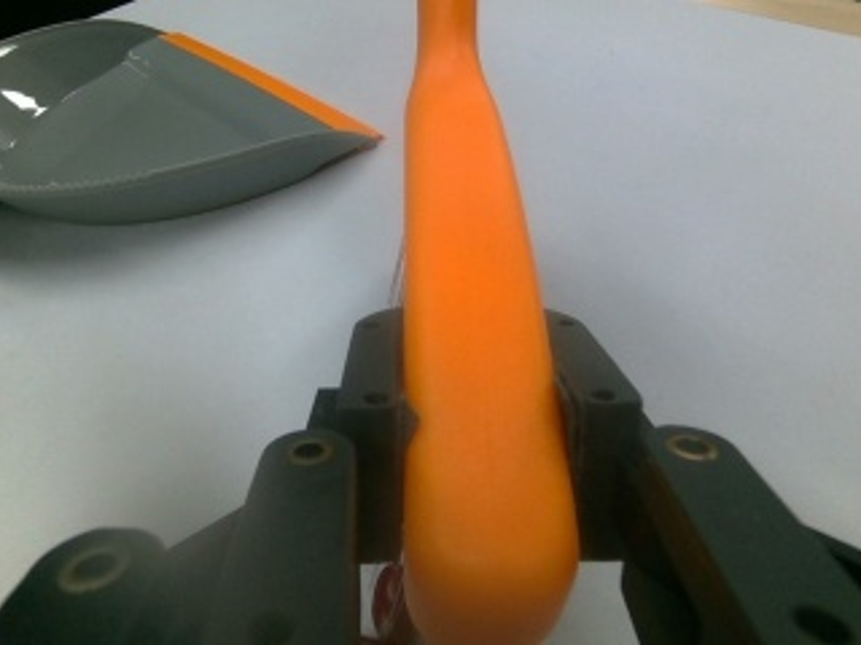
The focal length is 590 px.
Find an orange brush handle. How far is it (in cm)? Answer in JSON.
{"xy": [488, 495], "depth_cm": 7.5}
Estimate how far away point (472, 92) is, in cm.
13.8
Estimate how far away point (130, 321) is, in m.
0.194
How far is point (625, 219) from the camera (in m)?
0.206
